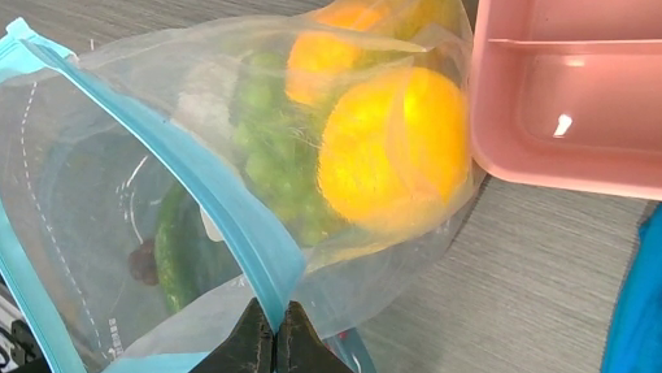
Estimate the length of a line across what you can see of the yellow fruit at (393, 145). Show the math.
Real span: about 8.6 cm
Edges: (393, 68), (393, 233)
Span in pixels = 233 - 68 = 165 px
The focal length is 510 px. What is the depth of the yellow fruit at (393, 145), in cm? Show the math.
Distance from the camera = focal length * real span / span in pixels = 510 * 8.6 / 165 = 26.6 cm
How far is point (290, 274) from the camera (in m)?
0.139
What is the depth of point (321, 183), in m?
0.240
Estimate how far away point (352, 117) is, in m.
0.251
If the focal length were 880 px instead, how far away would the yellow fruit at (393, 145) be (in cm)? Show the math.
Distance from the camera = focal length * real span / span in pixels = 880 * 8.6 / 165 = 45.9 cm
